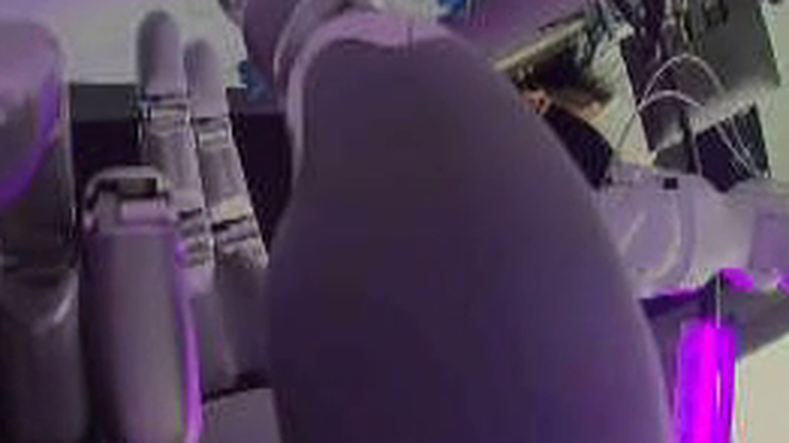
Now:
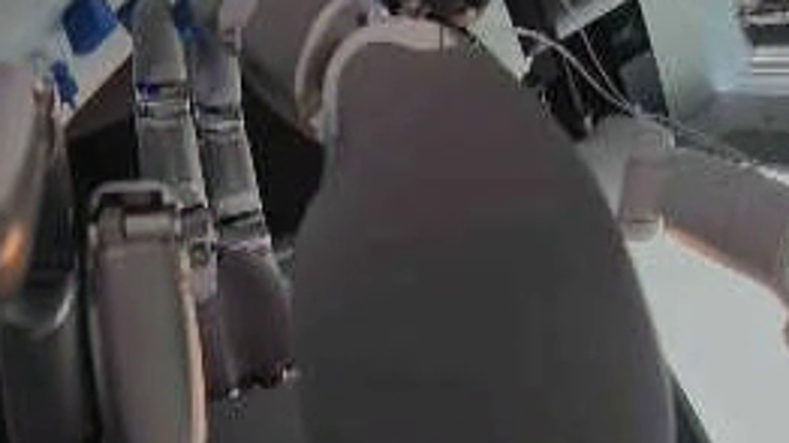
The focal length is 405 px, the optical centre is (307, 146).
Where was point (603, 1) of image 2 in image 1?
[727, 107]
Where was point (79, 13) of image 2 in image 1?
out of view
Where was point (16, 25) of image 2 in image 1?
out of view
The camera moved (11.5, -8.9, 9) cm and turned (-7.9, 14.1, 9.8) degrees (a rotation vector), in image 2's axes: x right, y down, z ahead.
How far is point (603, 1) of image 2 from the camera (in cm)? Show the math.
Match in image 1: (727, 107)
Lens distortion: too large to triangulate
Estimated depth ≈ 115.5 cm
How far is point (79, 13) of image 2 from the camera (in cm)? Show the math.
Match in image 1: out of view, so can't triangulate
Estimated depth ≈ 16.4 cm
